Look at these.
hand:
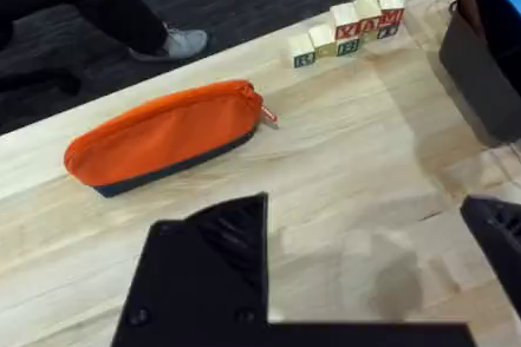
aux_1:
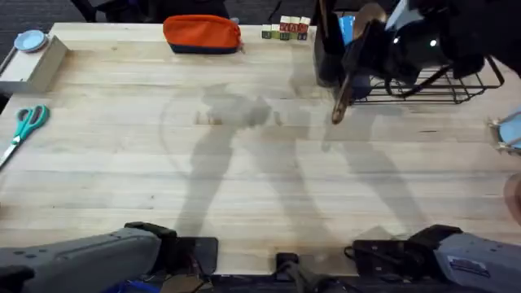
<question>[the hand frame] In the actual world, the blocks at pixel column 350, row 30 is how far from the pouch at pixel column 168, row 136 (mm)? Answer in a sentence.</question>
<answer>The distance of the blocks at pixel column 350, row 30 from the pouch at pixel column 168, row 136 is about 265 millimeters.</answer>
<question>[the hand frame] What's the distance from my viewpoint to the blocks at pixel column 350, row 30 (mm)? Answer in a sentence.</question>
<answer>The range from the camera to the blocks at pixel column 350, row 30 is 546 millimeters.</answer>
